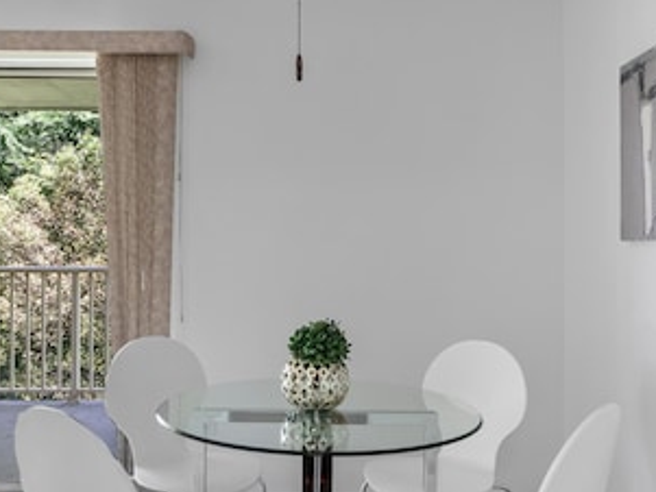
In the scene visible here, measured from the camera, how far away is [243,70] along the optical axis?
3570mm

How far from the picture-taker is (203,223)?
11.7 ft

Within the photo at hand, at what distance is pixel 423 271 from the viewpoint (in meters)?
3.59

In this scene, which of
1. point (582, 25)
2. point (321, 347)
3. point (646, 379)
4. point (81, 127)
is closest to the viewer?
point (321, 347)

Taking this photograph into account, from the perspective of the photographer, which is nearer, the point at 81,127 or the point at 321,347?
the point at 321,347

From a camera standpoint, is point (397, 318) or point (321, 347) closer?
point (321, 347)

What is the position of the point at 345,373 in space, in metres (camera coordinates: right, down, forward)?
(0.05, 0.38, 2.19)

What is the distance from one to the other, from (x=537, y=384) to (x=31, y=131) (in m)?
3.28

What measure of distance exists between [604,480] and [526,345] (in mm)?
1970

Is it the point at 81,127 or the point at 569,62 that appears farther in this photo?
the point at 81,127

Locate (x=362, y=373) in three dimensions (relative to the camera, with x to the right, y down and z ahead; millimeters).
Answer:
(170, 627, 3568)

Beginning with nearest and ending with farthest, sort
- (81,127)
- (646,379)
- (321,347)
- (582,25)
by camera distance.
(321,347) < (646,379) < (582,25) < (81,127)

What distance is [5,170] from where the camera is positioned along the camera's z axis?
14.6 ft

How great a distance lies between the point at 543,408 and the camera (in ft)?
11.8

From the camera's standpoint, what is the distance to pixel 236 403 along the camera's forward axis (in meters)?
2.29

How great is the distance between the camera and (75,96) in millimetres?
4152

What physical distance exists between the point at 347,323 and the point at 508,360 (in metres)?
1.00

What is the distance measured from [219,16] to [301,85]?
54 cm

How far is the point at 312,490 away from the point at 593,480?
0.69 m

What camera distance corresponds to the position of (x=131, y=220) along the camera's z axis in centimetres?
344

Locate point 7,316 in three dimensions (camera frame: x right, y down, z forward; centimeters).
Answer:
(-222, 49, 500)

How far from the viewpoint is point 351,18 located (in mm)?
3567

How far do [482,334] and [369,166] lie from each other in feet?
3.29
